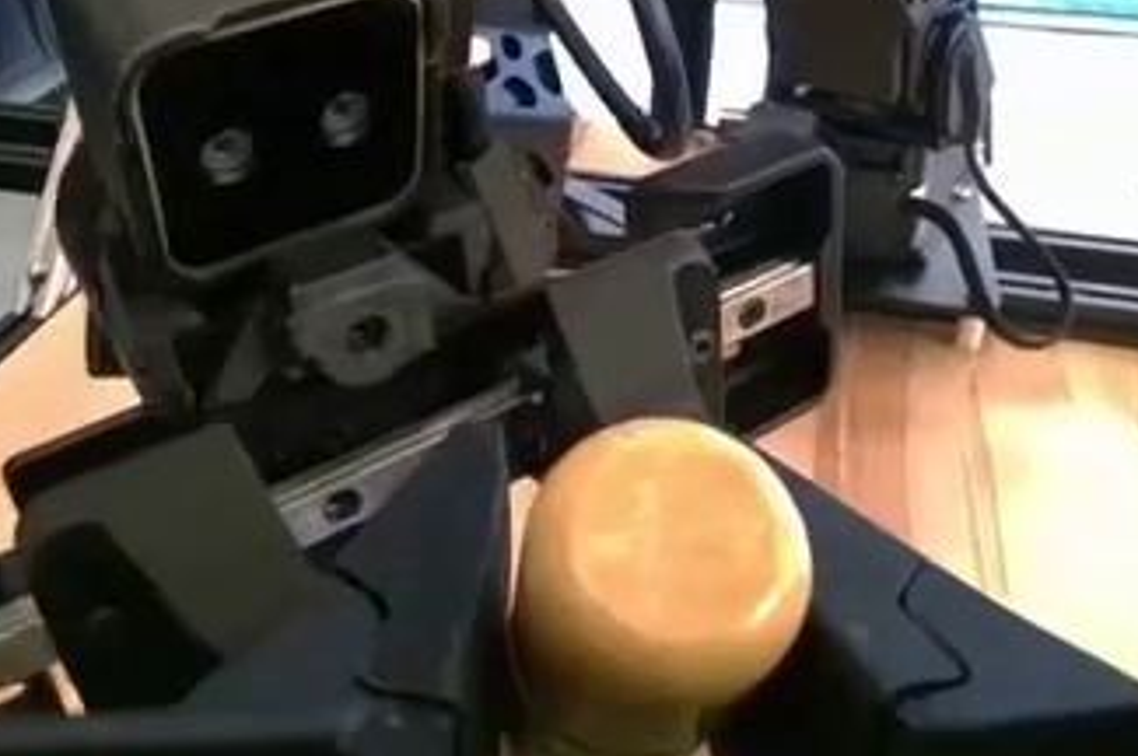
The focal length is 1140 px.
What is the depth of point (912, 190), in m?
0.51
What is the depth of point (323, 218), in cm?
17.7
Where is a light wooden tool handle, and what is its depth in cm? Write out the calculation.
Pixel: (667, 547)
Opposite edges: (519, 546), (708, 718)
Size in pixels = sqrt((708 - 519)^2 + (718 - 546)^2) = 256 px
Actual size ≈ 1.6 cm
Distance from the camera = focal length * actual size / size in pixels = 1140 * 1.6 / 256 = 7.1 cm
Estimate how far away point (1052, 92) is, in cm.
287.6
